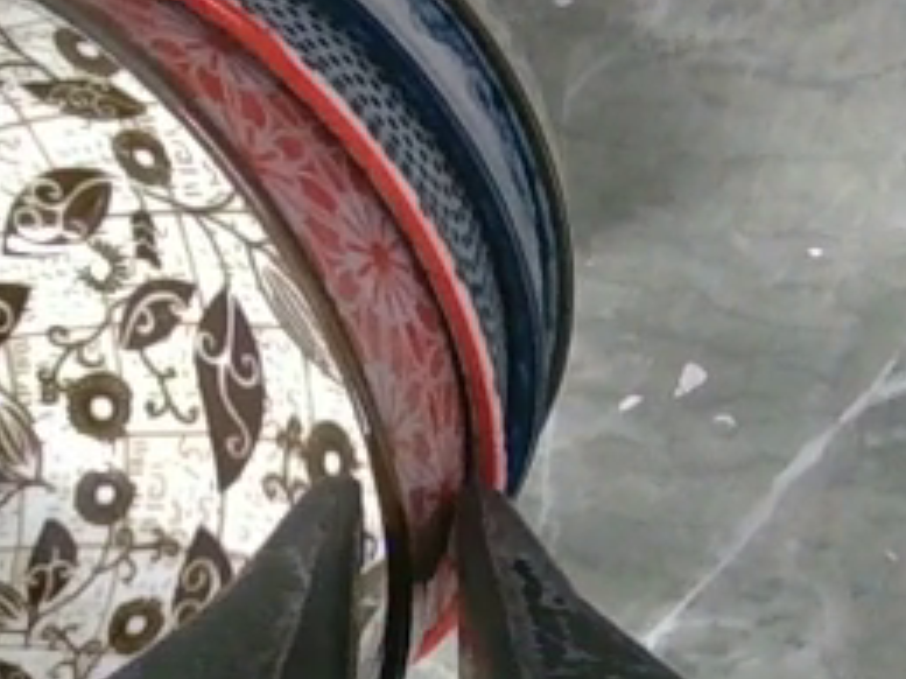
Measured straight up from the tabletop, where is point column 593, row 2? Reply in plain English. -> It's 0.000 meters up.
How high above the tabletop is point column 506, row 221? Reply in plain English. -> It's 0.080 meters up.
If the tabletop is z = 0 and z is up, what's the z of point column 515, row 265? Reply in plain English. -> Its height is 0.080 meters.
